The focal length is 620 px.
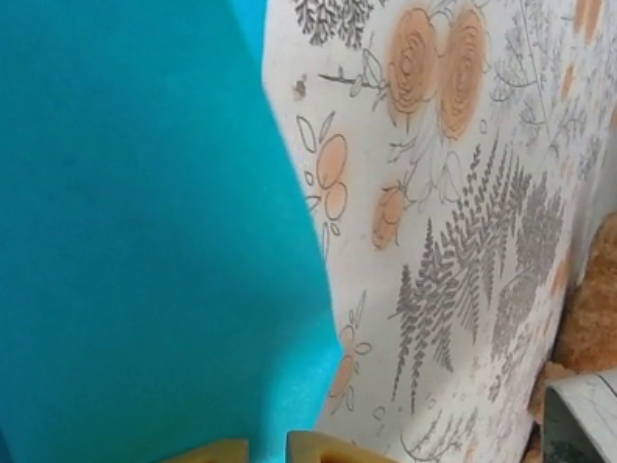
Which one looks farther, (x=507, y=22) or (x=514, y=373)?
(x=514, y=373)

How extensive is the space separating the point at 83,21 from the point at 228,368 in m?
0.052

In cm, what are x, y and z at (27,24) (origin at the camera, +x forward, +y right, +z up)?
(6.1, -2.9, 2.1)

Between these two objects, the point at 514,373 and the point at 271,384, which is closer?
the point at 271,384

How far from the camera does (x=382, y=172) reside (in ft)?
0.516

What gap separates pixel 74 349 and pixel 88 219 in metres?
0.016

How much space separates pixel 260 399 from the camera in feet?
0.324

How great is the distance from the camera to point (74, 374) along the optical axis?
2.88 inches

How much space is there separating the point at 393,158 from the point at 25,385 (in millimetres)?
113

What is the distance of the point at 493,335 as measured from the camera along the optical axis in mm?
321

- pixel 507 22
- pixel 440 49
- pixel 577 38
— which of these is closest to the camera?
pixel 440 49

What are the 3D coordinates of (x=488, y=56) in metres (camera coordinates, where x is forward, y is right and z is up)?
(0.211, 0.060, 0.059)

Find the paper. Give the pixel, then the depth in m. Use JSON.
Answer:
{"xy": [28, 173], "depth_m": 0.064}

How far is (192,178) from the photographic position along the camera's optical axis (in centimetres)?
8.0

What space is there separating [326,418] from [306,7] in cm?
10.3

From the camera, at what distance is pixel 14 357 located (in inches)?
2.67

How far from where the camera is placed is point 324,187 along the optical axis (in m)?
0.133

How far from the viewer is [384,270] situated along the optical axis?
173mm
